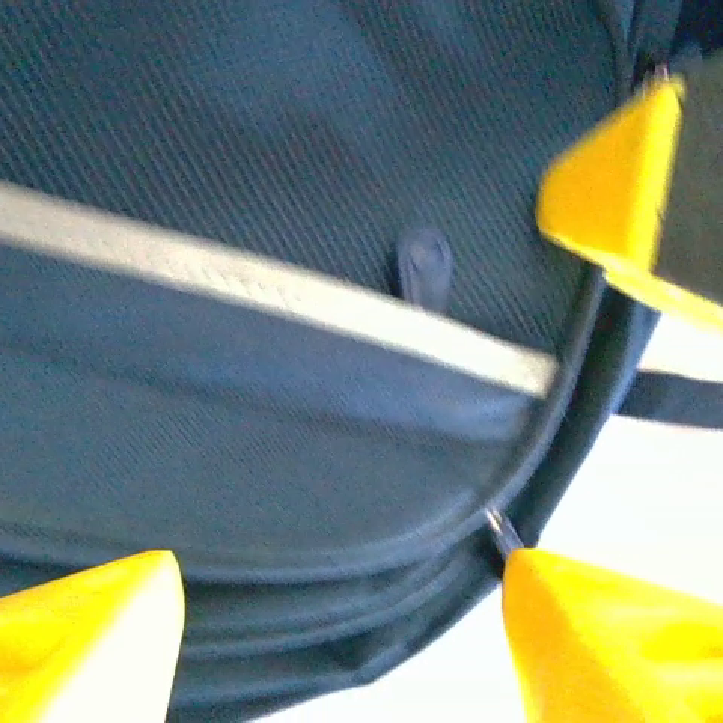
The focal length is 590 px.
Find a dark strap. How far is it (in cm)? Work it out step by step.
Location: (660, 398)
Opposite edges: (692, 426), (698, 379)
Span in pixels = sqrt((698 - 692)**2 + (426 - 379)**2) = 47 px
Actual span ~ 2.2 cm
Distance = focal length * actual span / span in pixels = 590 * 2.2 / 47 = 27.6 cm
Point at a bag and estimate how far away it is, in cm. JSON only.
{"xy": [208, 289], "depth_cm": 12.7}
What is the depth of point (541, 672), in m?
0.08
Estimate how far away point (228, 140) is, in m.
0.12
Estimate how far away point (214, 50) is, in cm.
12.2
